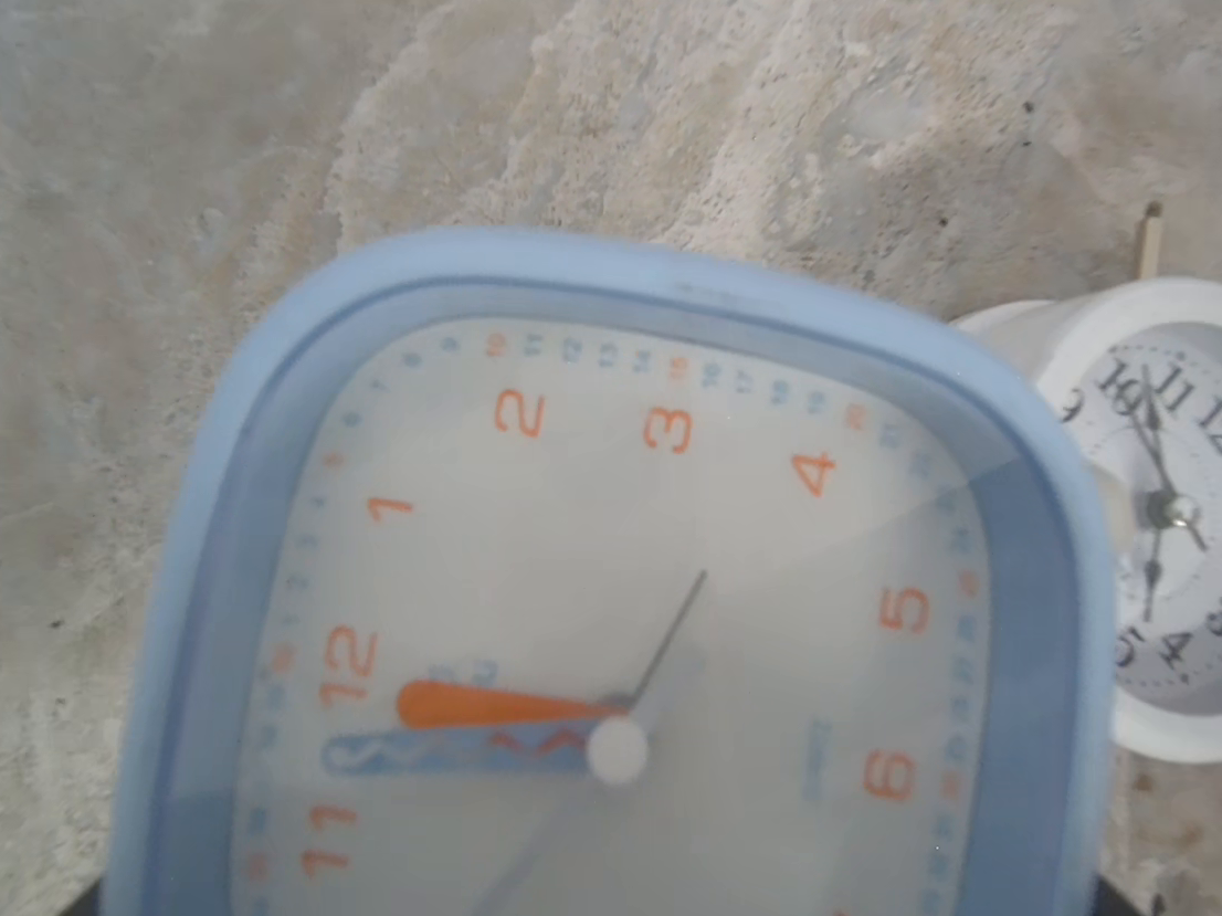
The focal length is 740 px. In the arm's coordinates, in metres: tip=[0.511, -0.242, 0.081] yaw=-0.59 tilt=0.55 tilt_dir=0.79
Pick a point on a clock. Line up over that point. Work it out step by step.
Clock: at (1202, 404)
Spot straight below the gripper: (590, 664)
Error right in the image ≈ 0.115 m
Error up in the image ≈ 0.052 m
Image right, in the arm's axes = (cos(yaw), sin(yaw)) = (cos(-0.59), sin(-0.59)) = (0.831, -0.556)
Image up, in the arm's axes = (-sin(yaw), cos(yaw)) = (0.556, 0.831)
Move = error right × image right + error up × image up = 0.115 × (0.831, -0.556) + 0.052 × (0.556, 0.831) = (0.124, -0.021) m
Goal = tip + move = (0.511, -0.242) + (0.124, -0.021) = (0.635, -0.263) m
Length of the move = √(0.124² + (-0.021)²) = 0.126 m
Lined up already (within 0.02 m)? 0.126 ≥ 0.02, so no
